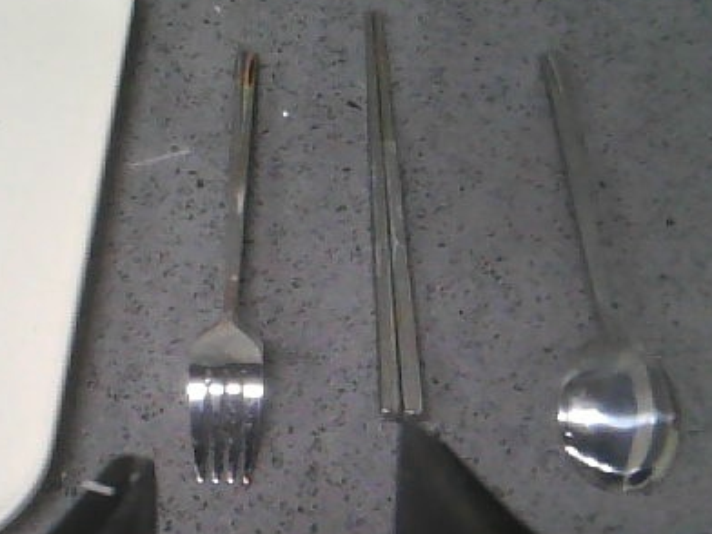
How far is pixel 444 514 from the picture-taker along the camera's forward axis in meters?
0.09

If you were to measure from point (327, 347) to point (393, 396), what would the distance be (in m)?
0.03

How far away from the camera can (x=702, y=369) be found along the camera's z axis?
30.8 cm

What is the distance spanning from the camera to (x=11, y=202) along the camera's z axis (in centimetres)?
32.7

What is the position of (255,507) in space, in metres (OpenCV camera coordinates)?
(-0.031, 0.074, 0.275)

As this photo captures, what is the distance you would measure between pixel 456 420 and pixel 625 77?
0.17 m

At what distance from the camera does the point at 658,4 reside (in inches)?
15.71

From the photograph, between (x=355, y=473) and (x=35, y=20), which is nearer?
(x=355, y=473)

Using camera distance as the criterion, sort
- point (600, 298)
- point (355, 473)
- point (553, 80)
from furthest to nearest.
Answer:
point (553, 80), point (600, 298), point (355, 473)

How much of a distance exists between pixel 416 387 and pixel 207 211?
10.3cm

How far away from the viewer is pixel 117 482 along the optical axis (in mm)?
100

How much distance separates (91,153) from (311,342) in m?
0.12

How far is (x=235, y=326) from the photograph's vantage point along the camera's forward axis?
0.30 metres

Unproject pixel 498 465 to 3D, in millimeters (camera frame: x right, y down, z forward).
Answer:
(44, 62, 286)

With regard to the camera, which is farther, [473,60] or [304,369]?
[473,60]

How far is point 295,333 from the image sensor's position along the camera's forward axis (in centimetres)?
30.7

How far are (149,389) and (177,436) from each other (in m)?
0.02

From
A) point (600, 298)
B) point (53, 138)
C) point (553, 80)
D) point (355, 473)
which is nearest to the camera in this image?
point (355, 473)

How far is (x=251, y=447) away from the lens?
0.28m

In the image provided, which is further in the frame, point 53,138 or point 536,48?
point 536,48

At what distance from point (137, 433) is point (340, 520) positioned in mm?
71

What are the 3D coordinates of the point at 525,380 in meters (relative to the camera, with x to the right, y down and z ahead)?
(0.055, 0.037, 0.302)

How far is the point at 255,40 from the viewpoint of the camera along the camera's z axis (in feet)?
1.25
